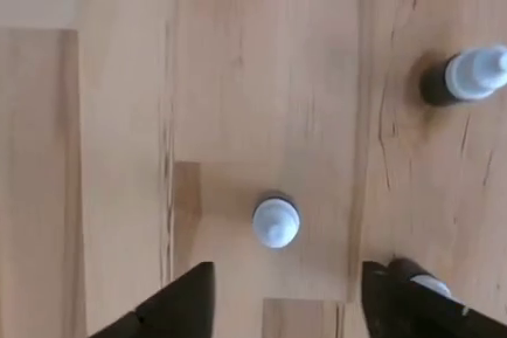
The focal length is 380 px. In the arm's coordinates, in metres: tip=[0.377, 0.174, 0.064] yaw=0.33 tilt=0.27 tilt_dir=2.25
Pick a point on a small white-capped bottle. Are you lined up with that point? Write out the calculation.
Small white-capped bottle: at (464, 80)
Where the gripper would land: (295, 235)
Gap right in the image ≈ 0.060 m
Gap up in the image ≈ 0.063 m
Image right, in the arm's axes = (cos(yaw), sin(yaw)) = (cos(0.33), sin(0.33)) = (0.946, 0.324)
Image up, in the arm's axes = (-sin(yaw), cos(yaw)) = (-0.324, 0.946)
Move = gap right * image right + gap up * image up = 0.060 * (0.946, 0.324) + 0.063 * (-0.324, 0.946) = (0.036, 0.079) m
Target = tip + move = (0.377, 0.174) + (0.036, 0.079) = (0.413, 0.253) m
Distance to move = sqrt(0.036^2 + 0.079^2) = 0.087 m
Lined up (within 0.02 m)? 0.087 >= 0.02, so no
